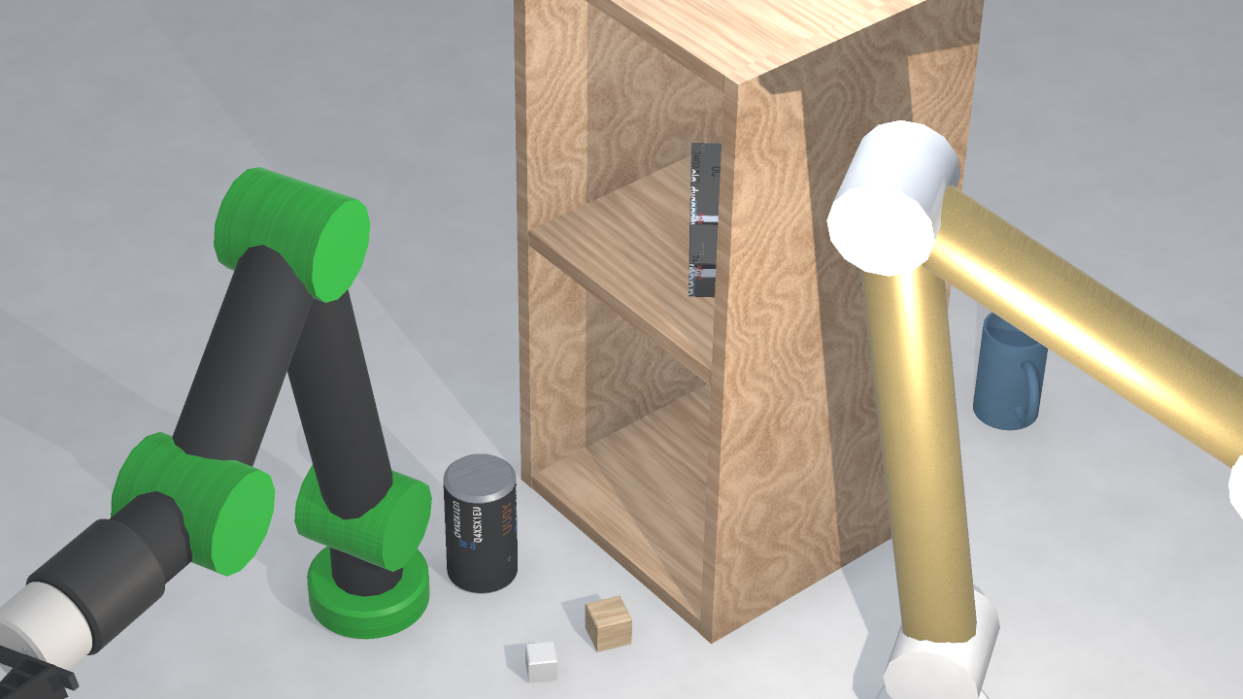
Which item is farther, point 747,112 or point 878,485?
point 878,485

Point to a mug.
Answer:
(1008,376)

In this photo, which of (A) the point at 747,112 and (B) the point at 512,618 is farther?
(B) the point at 512,618

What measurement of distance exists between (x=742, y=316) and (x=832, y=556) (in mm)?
373

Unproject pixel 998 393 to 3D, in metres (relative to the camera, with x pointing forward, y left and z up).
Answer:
(2.578, -0.373, -0.044)

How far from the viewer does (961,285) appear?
1940mm

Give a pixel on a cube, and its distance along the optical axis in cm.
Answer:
[541,662], 231.3 cm

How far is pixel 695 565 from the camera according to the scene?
242.4 cm

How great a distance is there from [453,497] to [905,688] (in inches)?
17.57

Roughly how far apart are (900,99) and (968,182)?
82.1 cm

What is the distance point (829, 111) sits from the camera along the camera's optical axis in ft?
6.815

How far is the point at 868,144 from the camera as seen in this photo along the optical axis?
1.947m

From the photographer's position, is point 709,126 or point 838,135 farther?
point 709,126

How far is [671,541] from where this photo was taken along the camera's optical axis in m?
2.450

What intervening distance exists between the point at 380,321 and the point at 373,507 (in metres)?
0.471

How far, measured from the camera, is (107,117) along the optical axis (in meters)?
3.014

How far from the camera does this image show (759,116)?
202.3 cm

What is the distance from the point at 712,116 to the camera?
241.8 centimetres

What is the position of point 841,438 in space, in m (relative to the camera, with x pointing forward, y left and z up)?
(2.333, -0.197, -0.080)
